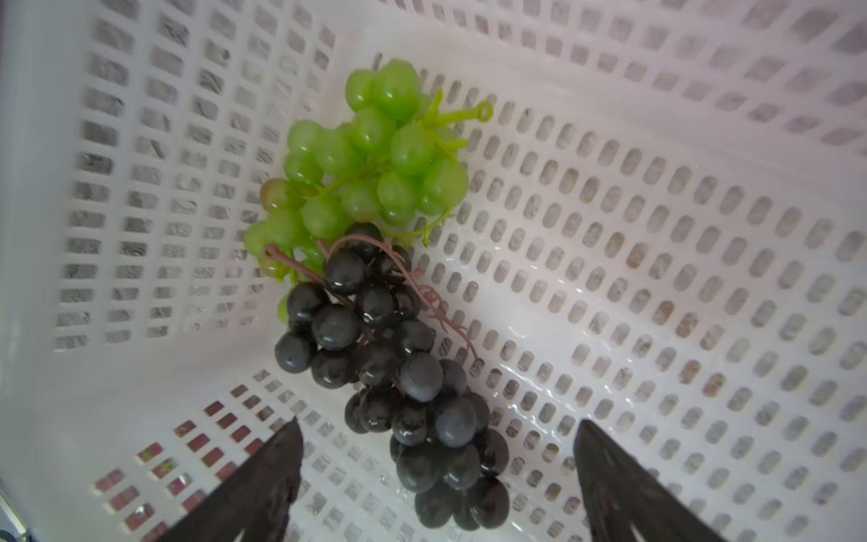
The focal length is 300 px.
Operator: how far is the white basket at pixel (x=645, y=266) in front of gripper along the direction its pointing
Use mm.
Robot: 54 millimeters or so.
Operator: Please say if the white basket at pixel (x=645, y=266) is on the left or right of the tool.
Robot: The answer is right.
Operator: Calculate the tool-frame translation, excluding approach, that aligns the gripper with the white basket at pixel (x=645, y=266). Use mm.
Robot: Move the gripper 89 millimeters right and 30 millimeters up.
